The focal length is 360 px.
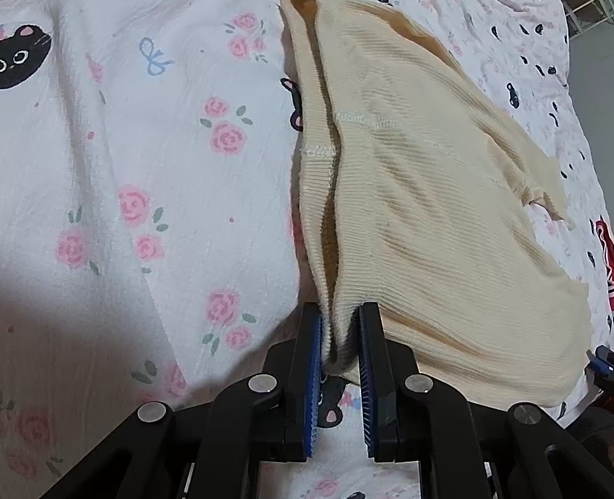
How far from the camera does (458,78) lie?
0.243 m

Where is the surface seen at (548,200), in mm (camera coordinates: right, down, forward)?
(241, -46, 298)

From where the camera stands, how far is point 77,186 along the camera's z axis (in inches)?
3.13

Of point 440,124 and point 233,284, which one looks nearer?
point 233,284

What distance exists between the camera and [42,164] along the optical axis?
7.5 centimetres

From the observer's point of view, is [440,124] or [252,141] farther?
[440,124]

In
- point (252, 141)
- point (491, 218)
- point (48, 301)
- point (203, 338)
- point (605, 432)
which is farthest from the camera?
point (605, 432)

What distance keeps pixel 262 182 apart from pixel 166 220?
3.8 centimetres

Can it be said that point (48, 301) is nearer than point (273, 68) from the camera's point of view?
Yes

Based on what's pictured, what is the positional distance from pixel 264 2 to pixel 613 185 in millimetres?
1788

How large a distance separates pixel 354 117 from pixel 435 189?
5.7 cm

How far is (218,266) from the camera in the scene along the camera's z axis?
0.109 m

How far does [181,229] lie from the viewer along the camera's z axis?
0.343 feet

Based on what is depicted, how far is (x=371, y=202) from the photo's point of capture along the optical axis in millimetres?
141

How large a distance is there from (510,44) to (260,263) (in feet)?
2.207

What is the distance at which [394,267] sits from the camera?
0.467 feet

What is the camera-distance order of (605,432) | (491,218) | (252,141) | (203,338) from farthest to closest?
(605,432)
(491,218)
(252,141)
(203,338)

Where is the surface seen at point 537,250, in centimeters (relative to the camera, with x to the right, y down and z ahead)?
(17.7, 0.4, 23.5)

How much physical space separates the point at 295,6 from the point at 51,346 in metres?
0.190

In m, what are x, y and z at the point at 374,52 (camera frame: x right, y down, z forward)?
(0.038, -0.116, 0.186)

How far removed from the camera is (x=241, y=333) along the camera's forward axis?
0.359 ft

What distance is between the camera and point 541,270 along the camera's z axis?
241 mm
